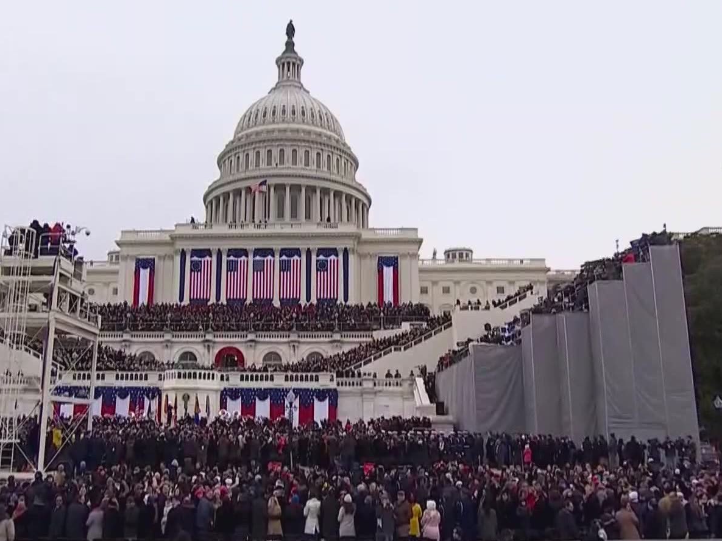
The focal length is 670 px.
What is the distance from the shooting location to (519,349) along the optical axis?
29.8 meters

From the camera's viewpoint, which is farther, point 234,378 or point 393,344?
point 393,344

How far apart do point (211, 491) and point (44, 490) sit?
9.83 ft

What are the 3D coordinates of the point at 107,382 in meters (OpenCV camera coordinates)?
(-13.48, 5.97, 34.34)

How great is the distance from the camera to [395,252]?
7484 centimetres

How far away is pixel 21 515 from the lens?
1062cm

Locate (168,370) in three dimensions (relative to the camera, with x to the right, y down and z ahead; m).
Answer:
(-10.25, 5.35, 34.62)

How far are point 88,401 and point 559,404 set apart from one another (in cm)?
1818

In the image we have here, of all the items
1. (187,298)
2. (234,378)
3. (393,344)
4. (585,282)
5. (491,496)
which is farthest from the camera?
(187,298)

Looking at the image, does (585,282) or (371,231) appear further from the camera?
(371,231)

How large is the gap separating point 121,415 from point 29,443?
32.4 ft

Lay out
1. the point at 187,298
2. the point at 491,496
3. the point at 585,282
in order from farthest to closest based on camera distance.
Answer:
1. the point at 187,298
2. the point at 585,282
3. the point at 491,496

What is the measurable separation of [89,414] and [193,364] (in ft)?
56.1

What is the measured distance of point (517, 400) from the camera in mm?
29493

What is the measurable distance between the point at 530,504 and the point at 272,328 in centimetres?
3848

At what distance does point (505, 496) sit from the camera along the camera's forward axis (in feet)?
40.5

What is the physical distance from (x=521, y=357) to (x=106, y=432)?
57.4 ft

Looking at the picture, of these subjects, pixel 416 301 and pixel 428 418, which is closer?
pixel 428 418

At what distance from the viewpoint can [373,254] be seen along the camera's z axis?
74.8 meters

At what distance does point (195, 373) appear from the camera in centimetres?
3502

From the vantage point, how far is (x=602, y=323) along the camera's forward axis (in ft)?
78.2

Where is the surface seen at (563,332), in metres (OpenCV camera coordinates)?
(7.47, 2.33, 25.55)

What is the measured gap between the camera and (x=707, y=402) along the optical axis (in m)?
33.1
